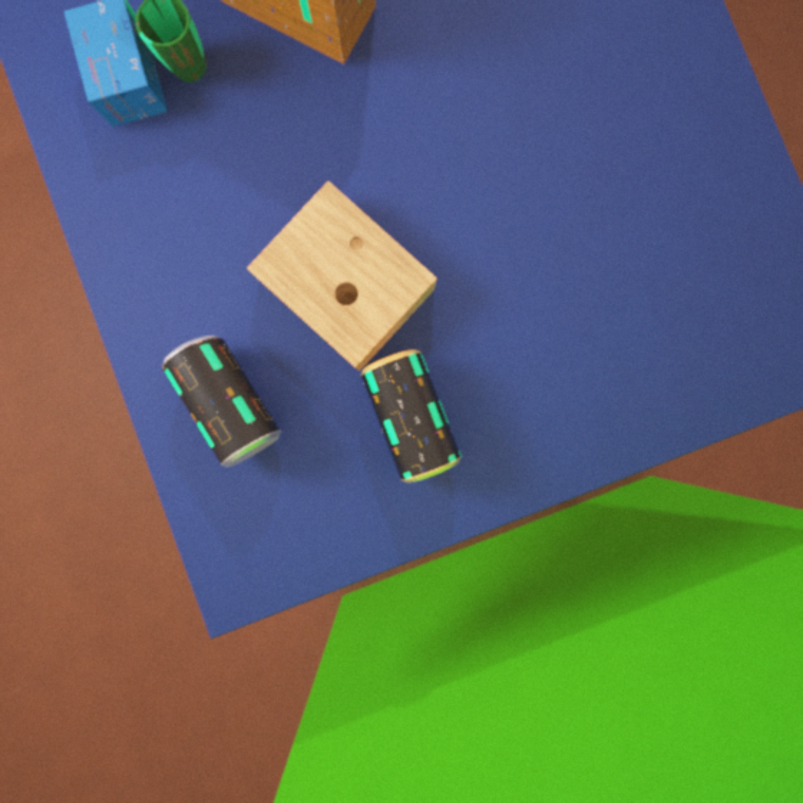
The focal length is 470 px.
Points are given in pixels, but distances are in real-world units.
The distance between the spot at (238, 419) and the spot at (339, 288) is 17 centimetres.
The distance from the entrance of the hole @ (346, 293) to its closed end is 4 centimetres.
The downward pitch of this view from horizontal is 88°.
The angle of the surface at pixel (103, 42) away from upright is 90°.
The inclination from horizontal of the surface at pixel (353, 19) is 90°.
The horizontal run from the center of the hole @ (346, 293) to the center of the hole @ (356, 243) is 5 centimetres.
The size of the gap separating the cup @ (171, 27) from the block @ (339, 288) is 20 centimetres.
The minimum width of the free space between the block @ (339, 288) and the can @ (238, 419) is 7 centimetres.
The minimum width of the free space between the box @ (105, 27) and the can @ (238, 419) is 27 centimetres.
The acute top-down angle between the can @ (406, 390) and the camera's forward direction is 21°.
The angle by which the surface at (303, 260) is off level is 0°.
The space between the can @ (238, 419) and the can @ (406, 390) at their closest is 10 centimetres.
